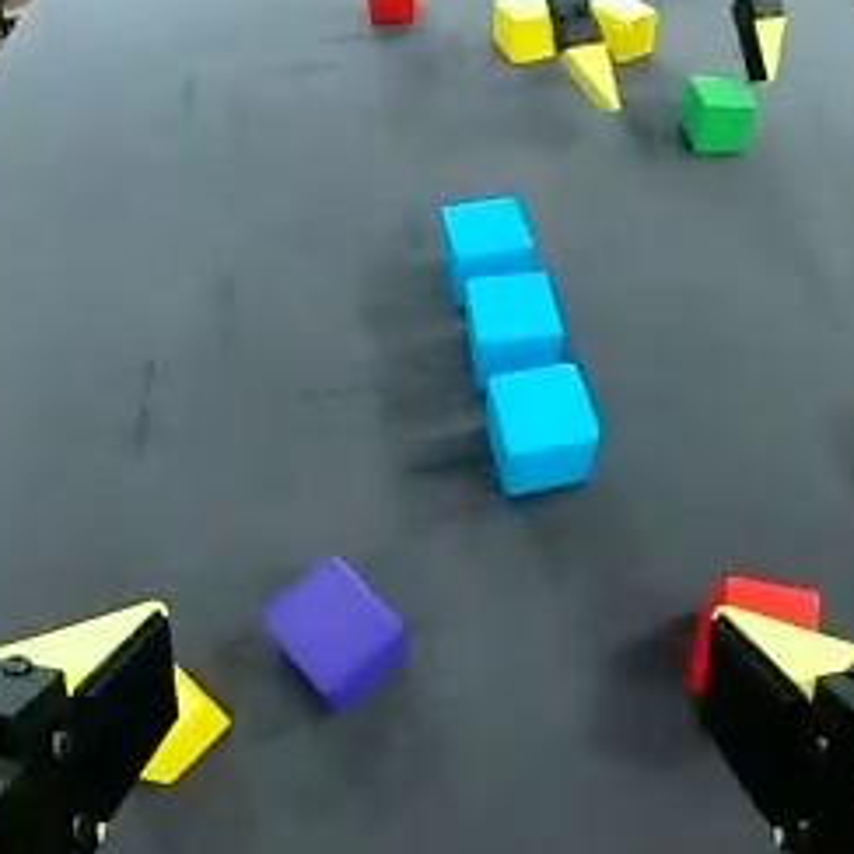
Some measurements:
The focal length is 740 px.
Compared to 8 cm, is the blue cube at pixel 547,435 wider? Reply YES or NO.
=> NO
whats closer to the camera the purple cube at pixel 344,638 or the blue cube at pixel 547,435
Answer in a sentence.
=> Depth-wise, of the purple cube at pixel 344,638 and the blue cube at pixel 547,435, the nearer is the purple cube.
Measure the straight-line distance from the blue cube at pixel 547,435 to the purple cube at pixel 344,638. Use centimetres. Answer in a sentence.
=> The distance from the blue cube at pixel 547,435 to the purple cube at pixel 344,638 is 8.7 cm.
